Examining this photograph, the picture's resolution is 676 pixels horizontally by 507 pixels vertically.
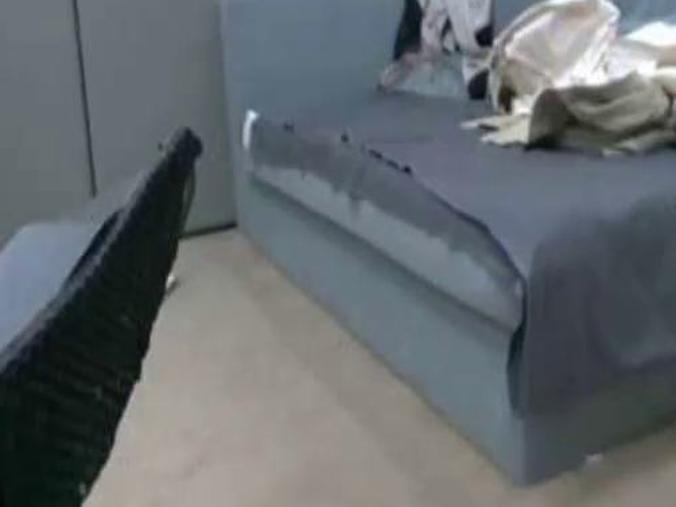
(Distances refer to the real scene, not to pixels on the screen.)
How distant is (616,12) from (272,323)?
811 millimetres

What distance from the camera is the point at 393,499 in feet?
2.826

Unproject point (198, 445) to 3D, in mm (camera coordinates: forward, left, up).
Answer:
(1030, 202, -212)

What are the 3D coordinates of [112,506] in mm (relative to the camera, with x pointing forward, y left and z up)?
(923, 289, -245)

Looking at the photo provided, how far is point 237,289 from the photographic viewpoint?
5.168ft

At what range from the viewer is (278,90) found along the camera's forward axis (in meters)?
1.784

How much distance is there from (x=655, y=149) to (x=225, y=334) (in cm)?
85.5

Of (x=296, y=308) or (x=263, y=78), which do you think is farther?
(x=263, y=78)

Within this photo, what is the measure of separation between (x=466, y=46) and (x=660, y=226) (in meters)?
0.936

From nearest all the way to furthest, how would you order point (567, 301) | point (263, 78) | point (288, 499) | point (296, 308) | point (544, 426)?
point (567, 301) < point (544, 426) < point (288, 499) < point (296, 308) < point (263, 78)

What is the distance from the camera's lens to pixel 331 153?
1.197 meters

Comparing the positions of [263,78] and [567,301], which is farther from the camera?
[263,78]

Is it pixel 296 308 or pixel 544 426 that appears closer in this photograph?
pixel 544 426

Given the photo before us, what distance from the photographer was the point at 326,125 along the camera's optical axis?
1.346 metres

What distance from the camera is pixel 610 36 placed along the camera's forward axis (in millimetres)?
1109

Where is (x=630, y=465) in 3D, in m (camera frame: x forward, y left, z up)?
(0.836, -0.384, -0.211)

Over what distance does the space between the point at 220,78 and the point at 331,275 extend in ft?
2.530

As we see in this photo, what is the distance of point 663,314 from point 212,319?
3.037 feet

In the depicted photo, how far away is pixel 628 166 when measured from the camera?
89.2 centimetres

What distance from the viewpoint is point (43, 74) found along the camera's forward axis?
1.748 meters

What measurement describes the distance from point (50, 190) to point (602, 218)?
4.891 ft

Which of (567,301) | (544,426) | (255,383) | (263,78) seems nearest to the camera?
(567,301)

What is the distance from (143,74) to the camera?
1.827 metres
